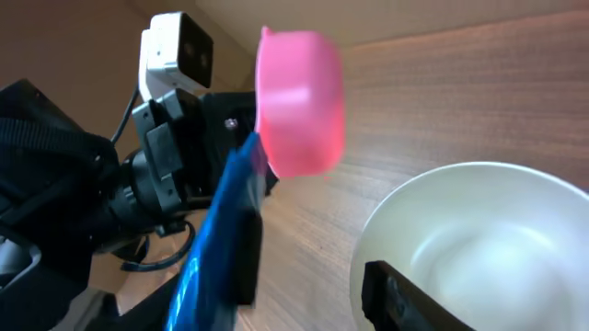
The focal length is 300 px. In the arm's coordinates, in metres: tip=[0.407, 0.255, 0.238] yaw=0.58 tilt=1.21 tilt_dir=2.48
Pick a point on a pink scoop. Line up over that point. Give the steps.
Pink scoop: pixel (299, 102)
Where the gripper would land: below the picture
Offset right in the picture ≈ 0.012 m
Offset up in the picture ≈ 0.064 m
Picture right, in the arm's axes = (cos(yaw), sin(yaw)) = (cos(0.58), sin(0.58)) = (0.836, 0.548)
Picture up, in the arm's axes = (-sin(yaw), cos(yaw)) = (-0.548, 0.836)
Move = offset right × picture right + offset up × picture up = 0.012 × (0.836, 0.548) + 0.064 × (-0.548, 0.836) = (-0.025, 0.060) m
New position = tip + move = (0.407, 0.255) + (-0.025, 0.060) = (0.382, 0.315) m
Distance to move = √((-0.025)² + 0.060²) = 0.065 m
Lined up before moving (within 0.02 m)? 0.065 ≥ 0.02, so no
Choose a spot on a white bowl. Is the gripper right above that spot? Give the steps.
White bowl: pixel (479, 231)
Where the gripper would land: below the picture
Offset right in the picture ≈ 0.031 m
Offset up in the picture ≈ 0.079 m
Picture right, in the arm's axes = (cos(yaw), sin(yaw)) = (cos(0.58), sin(0.58)) = (0.836, 0.548)
Picture up, in the arm's axes = (-sin(yaw), cos(yaw)) = (-0.548, 0.836)
Move = offset right × picture right + offset up × picture up = 0.031 × (0.836, 0.548) + 0.079 × (-0.548, 0.836) = (-0.017, 0.083) m
New position = tip + move = (0.407, 0.255) + (-0.017, 0.083) = (0.390, 0.338) m
Distance to move = √((-0.017)² + 0.083²) = 0.085 m
Lined up (within 0.02 m)? 0.085 ≥ 0.02, so no
